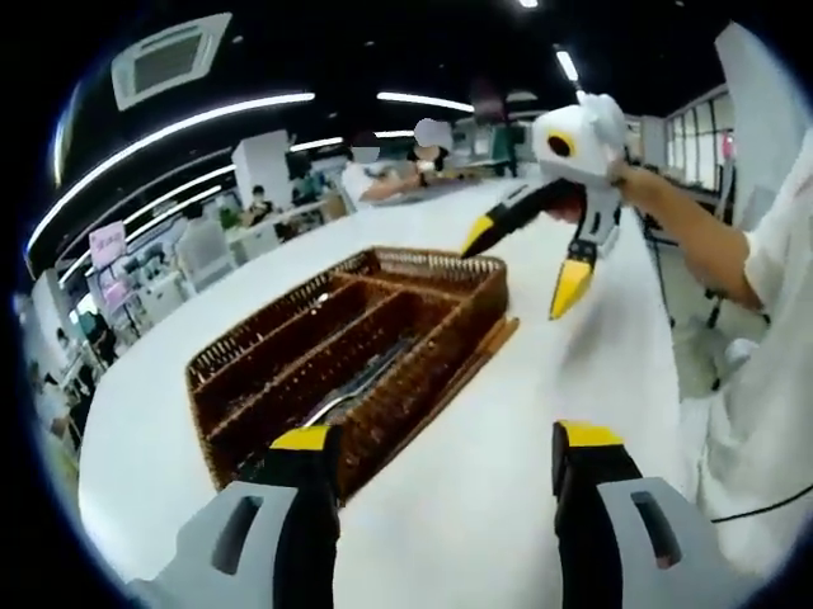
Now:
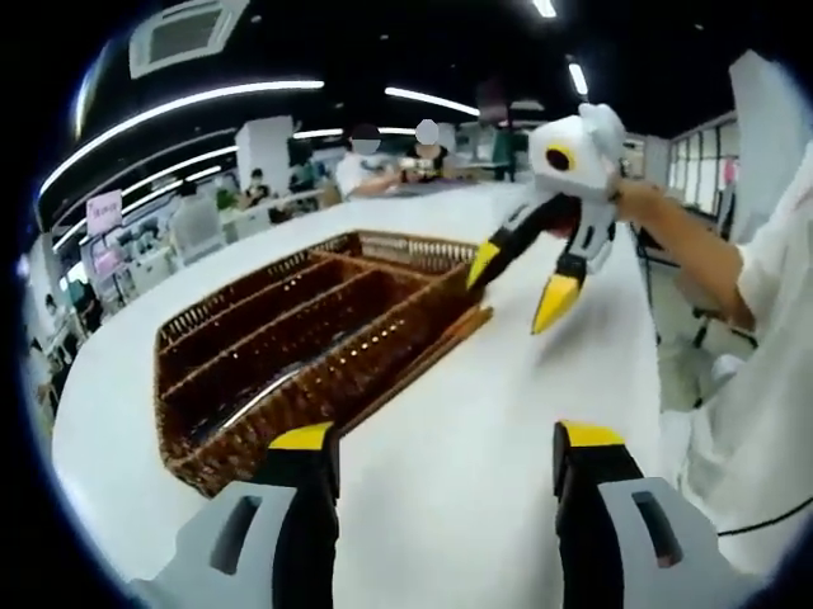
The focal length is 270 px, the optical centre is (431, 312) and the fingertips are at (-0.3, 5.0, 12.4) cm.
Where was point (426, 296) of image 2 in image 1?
[457, 318]
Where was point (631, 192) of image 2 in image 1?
[635, 180]
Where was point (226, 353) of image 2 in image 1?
[268, 389]
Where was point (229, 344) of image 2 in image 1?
[267, 378]
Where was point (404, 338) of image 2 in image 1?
[440, 357]
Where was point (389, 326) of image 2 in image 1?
[427, 351]
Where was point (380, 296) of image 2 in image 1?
[409, 316]
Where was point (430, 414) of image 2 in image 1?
[472, 427]
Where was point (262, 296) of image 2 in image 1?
[290, 325]
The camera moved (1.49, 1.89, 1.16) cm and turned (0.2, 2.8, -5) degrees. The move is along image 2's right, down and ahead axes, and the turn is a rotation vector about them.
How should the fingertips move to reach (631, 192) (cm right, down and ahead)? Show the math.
Match in image 1: (635, 180)
Lens distortion: too large to triangulate
Depth ≈ 19.1 cm
Right of the camera ≈ 19.7 cm
Down from the camera ≈ -11.9 cm
From the fingertips = (right, down, depth) - fingertips = (19.7, -11.9, 19.1) - (-0.3, 5.0, 12.4) = (20.0, -16.9, 6.7) cm
Would the fingertips close on that exact spot? no
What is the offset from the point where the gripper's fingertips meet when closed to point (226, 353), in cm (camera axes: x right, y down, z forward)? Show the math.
Match in image 1: (268, 389)
Lens distortion: too large to triangulate
Depth ≈ 16.5 cm
Right of the camera ≈ -16.2 cm
Down from the camera ≈ 3.2 cm
From the fingertips = (right, down, depth) - fingertips = (-16.2, 3.2, 16.5) - (-0.3, 5.0, 12.4) = (-15.9, -1.8, 4.1) cm
Would the fingertips close on that exact spot? no
